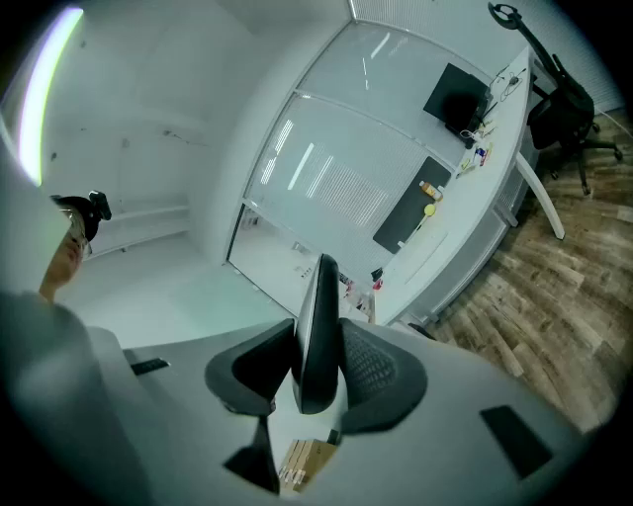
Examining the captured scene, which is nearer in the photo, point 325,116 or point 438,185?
point 438,185

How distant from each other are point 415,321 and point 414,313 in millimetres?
82

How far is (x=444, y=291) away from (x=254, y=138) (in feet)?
7.348

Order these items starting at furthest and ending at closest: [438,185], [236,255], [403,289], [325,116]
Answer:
1. [236,255]
2. [325,116]
3. [438,185]
4. [403,289]

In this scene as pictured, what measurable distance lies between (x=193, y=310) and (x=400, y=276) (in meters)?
1.846

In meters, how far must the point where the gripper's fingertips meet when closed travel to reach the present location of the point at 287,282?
2.518

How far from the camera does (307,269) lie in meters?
2.998

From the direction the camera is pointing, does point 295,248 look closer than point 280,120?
No

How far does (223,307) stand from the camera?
1.362m

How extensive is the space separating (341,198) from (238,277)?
151.7 cm

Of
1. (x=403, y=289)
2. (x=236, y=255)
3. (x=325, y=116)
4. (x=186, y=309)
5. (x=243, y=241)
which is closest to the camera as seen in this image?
(x=403, y=289)

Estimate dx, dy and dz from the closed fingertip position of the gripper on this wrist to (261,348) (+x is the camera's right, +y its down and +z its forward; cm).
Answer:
(-2.4, 0.0, -3.7)

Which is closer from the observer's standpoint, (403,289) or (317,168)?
(403,289)

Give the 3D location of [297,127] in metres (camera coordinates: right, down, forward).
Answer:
(-0.185, -1.034, 1.046)

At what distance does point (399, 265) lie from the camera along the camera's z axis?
36.28 inches

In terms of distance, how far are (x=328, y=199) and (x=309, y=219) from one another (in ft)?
0.790

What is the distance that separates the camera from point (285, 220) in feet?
4.335

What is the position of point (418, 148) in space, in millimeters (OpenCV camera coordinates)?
(689, -706, 803)

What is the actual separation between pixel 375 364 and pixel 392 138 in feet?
4.101

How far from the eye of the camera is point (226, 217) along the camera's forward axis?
1549 millimetres

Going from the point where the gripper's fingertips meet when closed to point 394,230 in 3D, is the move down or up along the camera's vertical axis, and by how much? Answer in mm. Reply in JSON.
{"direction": "up", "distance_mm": 196}

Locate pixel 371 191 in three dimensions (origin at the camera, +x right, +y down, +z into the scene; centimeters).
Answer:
(37.8, -43.2, 101.3)

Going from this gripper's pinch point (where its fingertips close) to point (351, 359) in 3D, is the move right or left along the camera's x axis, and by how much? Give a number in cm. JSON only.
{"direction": "right", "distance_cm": 2.9}

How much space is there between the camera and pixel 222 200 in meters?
1.511

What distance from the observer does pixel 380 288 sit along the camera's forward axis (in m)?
0.970

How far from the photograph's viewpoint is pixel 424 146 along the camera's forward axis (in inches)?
30.82

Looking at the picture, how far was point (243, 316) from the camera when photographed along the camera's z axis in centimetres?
139.0
